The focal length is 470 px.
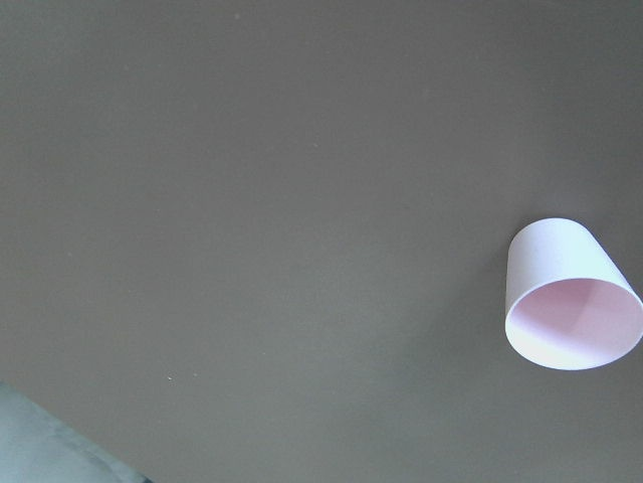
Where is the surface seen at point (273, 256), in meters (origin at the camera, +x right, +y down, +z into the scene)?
(-0.042, 0.010, 0.407)

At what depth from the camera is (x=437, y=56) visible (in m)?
0.29

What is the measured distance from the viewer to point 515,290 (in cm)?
28.5

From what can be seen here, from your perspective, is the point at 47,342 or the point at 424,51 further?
the point at 47,342

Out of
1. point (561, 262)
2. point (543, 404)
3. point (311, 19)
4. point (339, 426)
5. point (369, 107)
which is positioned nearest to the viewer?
point (561, 262)

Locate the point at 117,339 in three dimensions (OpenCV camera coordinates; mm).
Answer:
(-231, 107, 526)

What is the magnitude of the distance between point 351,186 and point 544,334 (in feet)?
0.55

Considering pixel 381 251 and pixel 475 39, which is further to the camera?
pixel 381 251

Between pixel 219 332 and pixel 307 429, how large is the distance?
0.17 meters

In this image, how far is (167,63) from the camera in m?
0.33

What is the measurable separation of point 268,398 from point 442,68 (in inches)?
15.62

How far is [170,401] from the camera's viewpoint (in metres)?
0.58

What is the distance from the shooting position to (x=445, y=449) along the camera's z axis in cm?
51.5

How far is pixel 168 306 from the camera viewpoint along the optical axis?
1.557ft

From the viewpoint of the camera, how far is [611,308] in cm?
29.9

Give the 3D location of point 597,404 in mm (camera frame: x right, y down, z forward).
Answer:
(252, 146, 427)

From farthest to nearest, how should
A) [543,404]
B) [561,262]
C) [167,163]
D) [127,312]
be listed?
1. [127,312]
2. [543,404]
3. [167,163]
4. [561,262]

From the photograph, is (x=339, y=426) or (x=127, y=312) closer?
(x=127, y=312)

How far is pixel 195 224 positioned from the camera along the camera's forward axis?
405mm

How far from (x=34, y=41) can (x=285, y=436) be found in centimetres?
47.5

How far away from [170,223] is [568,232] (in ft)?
1.02

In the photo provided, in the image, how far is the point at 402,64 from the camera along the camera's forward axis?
11.59 inches

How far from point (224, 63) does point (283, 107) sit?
0.160ft
